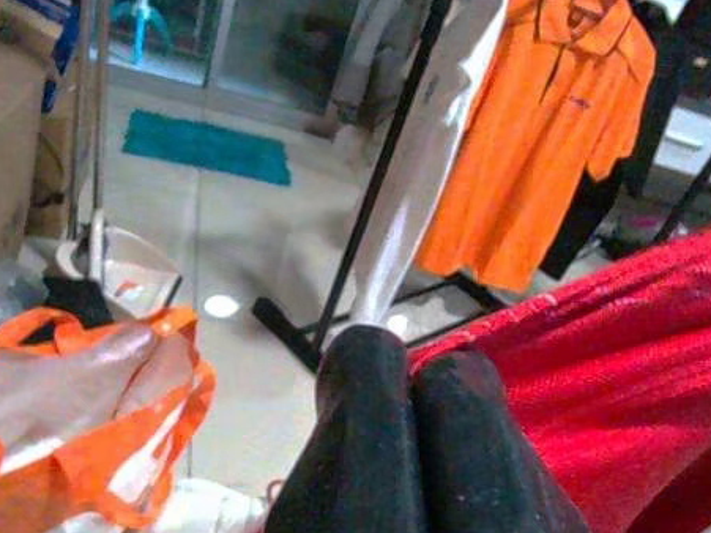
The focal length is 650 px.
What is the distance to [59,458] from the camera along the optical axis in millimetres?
600

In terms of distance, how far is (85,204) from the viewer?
4.808ft

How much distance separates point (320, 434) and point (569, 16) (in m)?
1.379

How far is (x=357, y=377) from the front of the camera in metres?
0.079

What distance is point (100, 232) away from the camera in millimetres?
1195

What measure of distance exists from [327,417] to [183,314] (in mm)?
771

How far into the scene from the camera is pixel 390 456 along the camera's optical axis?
6.4 centimetres

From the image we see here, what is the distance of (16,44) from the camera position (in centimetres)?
114.9

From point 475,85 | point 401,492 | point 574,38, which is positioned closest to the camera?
point 401,492

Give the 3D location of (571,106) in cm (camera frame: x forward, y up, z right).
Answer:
(134.9, 33.0, 44.7)

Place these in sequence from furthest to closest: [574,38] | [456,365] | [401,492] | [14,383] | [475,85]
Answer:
[574,38], [475,85], [14,383], [456,365], [401,492]

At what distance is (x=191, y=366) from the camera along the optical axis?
2.620ft

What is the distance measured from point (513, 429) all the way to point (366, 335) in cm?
2.9

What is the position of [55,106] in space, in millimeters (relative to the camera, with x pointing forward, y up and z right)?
(1182, 292, -550)

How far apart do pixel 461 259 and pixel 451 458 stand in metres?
1.494

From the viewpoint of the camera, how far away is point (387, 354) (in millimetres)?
88

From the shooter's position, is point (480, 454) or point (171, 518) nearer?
point (480, 454)

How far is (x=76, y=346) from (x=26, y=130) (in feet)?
1.661

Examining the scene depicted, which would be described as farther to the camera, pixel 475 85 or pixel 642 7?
pixel 642 7

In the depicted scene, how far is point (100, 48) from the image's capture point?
1.072 meters

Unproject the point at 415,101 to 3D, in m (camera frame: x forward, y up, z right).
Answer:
(1.069, 0.269, 0.098)

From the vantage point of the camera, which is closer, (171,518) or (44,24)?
(171,518)

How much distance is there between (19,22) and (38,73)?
10.5 cm
